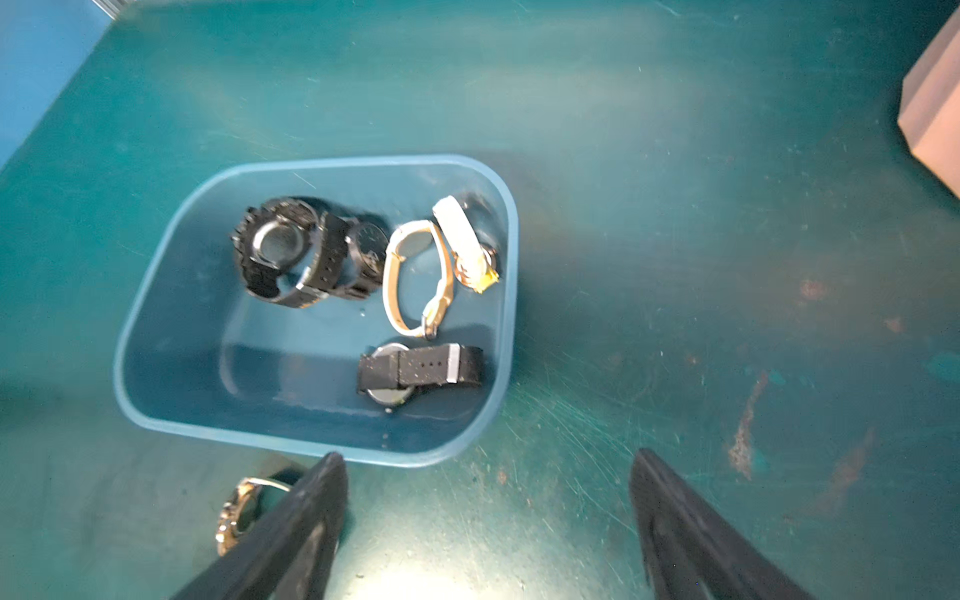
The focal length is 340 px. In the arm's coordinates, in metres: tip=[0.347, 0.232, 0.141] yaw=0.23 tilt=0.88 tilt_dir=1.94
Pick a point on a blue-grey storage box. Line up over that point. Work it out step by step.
Blue-grey storage box: pixel (235, 369)
Spot straight below the gripper: (514, 462)
Offset right in the image ≈ -0.212 m
Offset up in the image ≈ 0.058 m
Image right, in the arm's axes = (cos(yaw), sin(yaw)) = (cos(0.23), sin(0.23)) = (0.974, 0.228)
Image up, in the arm's axes = (-sin(yaw), cos(yaw)) = (-0.228, 0.974)
Move = offset right × image right + offset up × image up = -0.212 × (0.974, 0.228) + 0.058 × (-0.228, 0.974) = (-0.220, 0.008) m
Goal = tip + move = (0.347, 0.232) + (-0.220, 0.008) = (0.127, 0.240) m
Length of the move = √((-0.220)² + 0.008²) = 0.220 m
Lined up before the move (within 0.02 m)? 0.220 ≥ 0.02, so no
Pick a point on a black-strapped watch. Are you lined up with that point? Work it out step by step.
Black-strapped watch: pixel (398, 369)
Spot straight below the gripper: (514, 462)
Offset right in the image ≈ -0.074 m
Offset up in the image ≈ 0.052 m
Image right, in the arm's axes = (cos(yaw), sin(yaw)) = (cos(0.23), sin(0.23)) = (0.974, 0.228)
Image up, in the arm's axes = (-sin(yaw), cos(yaw)) = (-0.228, 0.974)
Move = offset right × image right + offset up × image up = -0.074 × (0.974, 0.228) + 0.052 × (-0.228, 0.974) = (-0.084, 0.034) m
Goal = tip + move = (0.347, 0.232) + (-0.084, 0.034) = (0.263, 0.266) m
Length of the move = √((-0.084)² + 0.034²) = 0.091 m
Lined up (within 0.02 m)? 0.091 ≥ 0.02, so no
